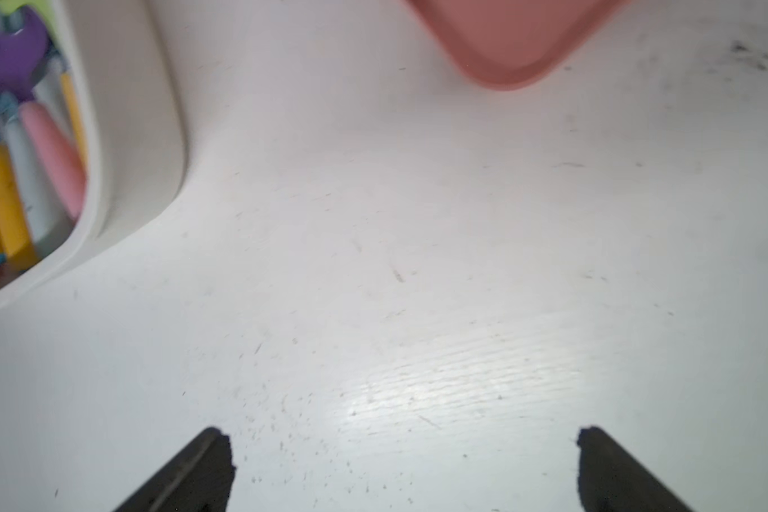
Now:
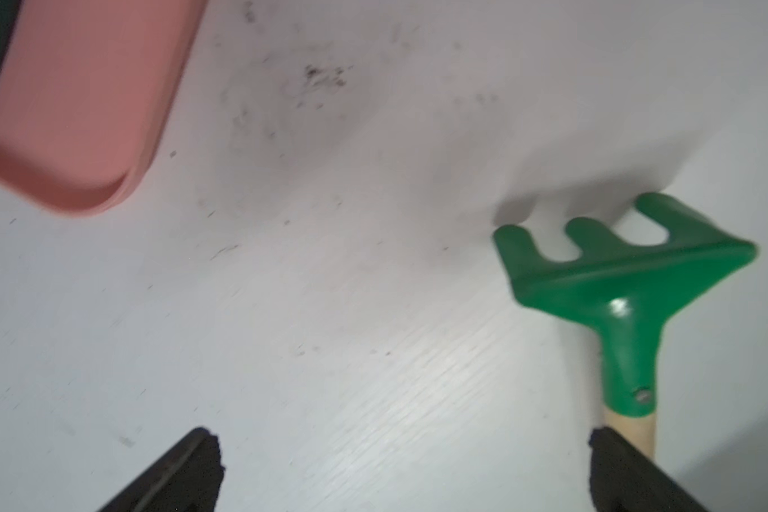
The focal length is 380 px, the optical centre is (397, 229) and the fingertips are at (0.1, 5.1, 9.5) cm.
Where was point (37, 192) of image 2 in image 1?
[454, 51]
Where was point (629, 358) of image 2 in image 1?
out of view
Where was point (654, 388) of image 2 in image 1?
out of view
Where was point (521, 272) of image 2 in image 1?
out of view
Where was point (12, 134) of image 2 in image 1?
[445, 1]
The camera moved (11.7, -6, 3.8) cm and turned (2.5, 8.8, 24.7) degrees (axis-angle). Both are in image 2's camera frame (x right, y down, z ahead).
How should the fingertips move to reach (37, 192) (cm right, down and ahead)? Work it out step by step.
Match in image 1: (454, 51)
Lens distortion: small
Without the rotation = (454, 51) rotated by (-2.5, -8.8, -24.7) degrees = (322, 75)
Shift in x = 322 - 37 = 285 px
Pixels from centre = 322 - 397 = -75 px
Depth = (focal length × move right - pixels from centre × move ahead) / shift = (380 × 11.7 - (-75) × 3.8) / 285 = (4446 - (-285)) / 285 = 4731 / 285 = 16.6 cm
Right of the camera = (x - centre x) × depth / focal length = (37 - 397) × 16.6 / 380 = -15.7 cm
Down from the camera = (y - centre y) × depth / focal length = (192 - 229) × 16.6 / 380 = -1.6 cm
Offset = (right, down, depth) - fingertips = (-15.7, -1.6, 16.6) - (0.1, 5.1, 9.5) = (-15.8, -6.7, 7.1) cm
Between the fingers? no
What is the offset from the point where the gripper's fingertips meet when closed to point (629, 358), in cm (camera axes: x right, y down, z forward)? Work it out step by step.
Match in image 1: out of view, so can't triangulate
Estimated depth ≈ 12.9 cm
Right of the camera ≈ 7.9 cm
Down from the camera ≈ 4.1 cm
Offset = (right, down, depth) - fingertips = (7.9, 4.1, 12.9) - (0.1, 5.1, 9.5) = (7.8, -1.0, 3.4) cm
Between the fingers? no
